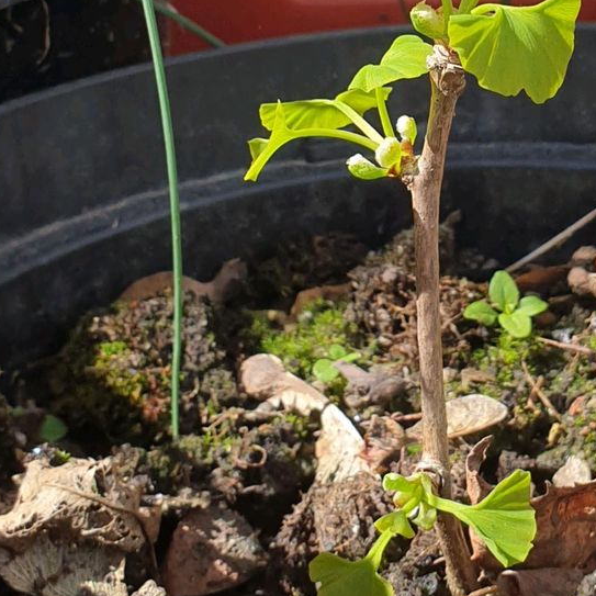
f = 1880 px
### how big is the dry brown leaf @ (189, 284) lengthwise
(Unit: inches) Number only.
1

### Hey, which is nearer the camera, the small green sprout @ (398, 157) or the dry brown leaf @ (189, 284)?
small green sprout

